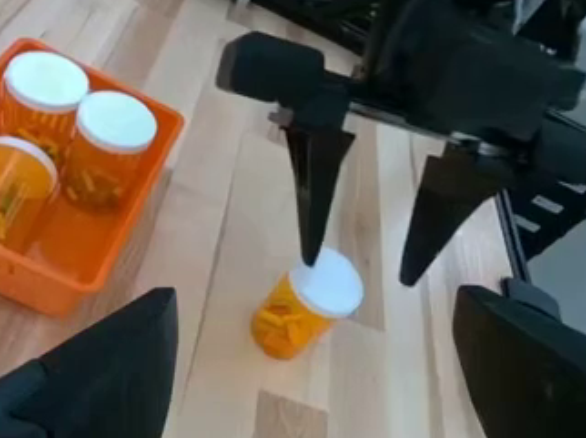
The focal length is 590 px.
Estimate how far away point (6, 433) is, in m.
0.057
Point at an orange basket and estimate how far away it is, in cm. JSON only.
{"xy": [51, 275], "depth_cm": 27.3}
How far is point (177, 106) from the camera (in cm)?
48.0
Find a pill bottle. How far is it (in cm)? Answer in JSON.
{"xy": [319, 295], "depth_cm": 32.4}
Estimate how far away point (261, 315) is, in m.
0.367
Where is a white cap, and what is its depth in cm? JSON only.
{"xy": [48, 84], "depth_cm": 33.0}
